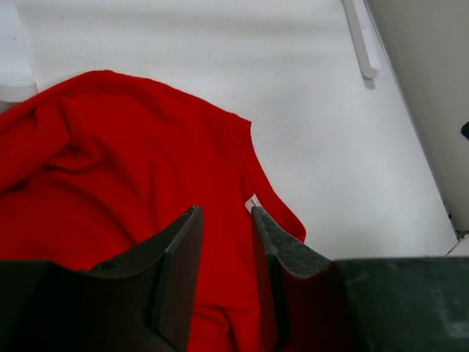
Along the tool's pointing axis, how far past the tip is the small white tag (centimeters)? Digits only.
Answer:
11.0
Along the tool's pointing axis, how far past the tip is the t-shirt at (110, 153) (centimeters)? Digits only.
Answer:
9.2
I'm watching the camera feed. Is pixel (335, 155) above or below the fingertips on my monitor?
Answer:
Above
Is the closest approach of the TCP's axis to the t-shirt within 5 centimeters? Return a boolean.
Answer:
False
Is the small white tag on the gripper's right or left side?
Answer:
right
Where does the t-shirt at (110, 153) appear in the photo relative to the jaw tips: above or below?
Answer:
Above
